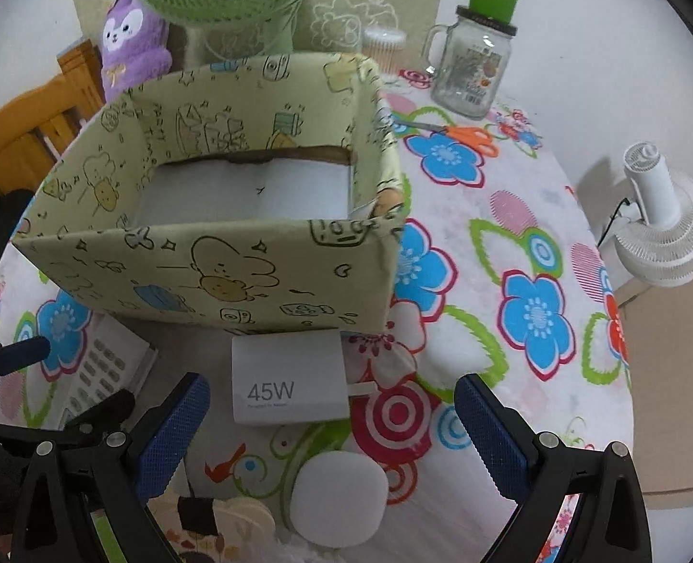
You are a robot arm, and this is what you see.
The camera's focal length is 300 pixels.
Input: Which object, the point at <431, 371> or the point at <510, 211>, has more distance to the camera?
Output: The point at <510, 211> is more distant.
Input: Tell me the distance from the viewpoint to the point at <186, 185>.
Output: Depth: 20.7 cm.
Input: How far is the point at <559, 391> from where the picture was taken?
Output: Estimated at 15.9 cm.
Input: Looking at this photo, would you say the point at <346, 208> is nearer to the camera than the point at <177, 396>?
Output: Nope.
